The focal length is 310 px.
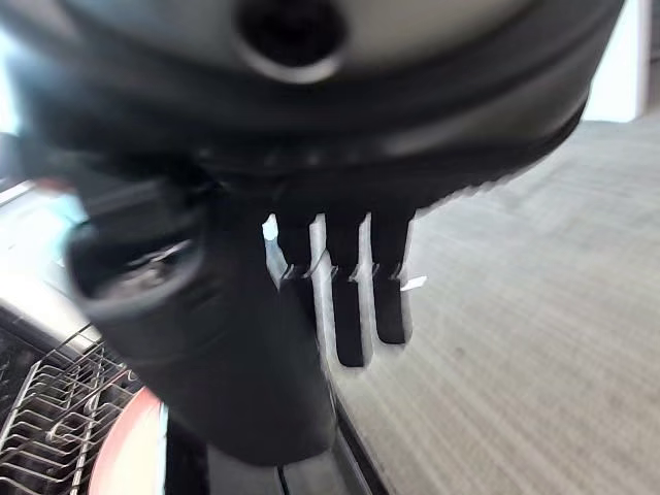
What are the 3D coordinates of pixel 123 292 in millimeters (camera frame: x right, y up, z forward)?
(-34, -5, 51)

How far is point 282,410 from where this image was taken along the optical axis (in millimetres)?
77

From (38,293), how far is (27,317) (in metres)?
0.048

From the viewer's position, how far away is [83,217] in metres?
0.050

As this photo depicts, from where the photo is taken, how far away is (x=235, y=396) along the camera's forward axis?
67mm

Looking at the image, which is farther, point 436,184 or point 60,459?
point 60,459

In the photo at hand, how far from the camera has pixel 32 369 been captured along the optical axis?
414mm

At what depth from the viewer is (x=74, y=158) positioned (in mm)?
49

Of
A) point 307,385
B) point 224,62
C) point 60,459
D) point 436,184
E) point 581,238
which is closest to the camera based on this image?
point 224,62

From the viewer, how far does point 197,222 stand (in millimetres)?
54

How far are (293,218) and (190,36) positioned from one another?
42 millimetres

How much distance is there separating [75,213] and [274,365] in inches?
1.87

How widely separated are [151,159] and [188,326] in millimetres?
28

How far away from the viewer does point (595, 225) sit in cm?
66.1

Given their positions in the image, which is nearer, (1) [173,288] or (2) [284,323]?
(1) [173,288]

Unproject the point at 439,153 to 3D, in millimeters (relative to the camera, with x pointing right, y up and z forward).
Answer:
(20, 19, 55)

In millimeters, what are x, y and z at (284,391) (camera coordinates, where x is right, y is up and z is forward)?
(-11, -32, 76)

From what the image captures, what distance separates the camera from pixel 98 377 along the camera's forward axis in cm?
46.1

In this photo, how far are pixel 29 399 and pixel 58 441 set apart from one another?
69 millimetres

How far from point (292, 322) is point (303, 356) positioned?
0.036ft

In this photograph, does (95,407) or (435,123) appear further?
(95,407)

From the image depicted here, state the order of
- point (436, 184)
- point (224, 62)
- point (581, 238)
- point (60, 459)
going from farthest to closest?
point (581, 238), point (60, 459), point (436, 184), point (224, 62)

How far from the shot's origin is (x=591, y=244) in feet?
2.089
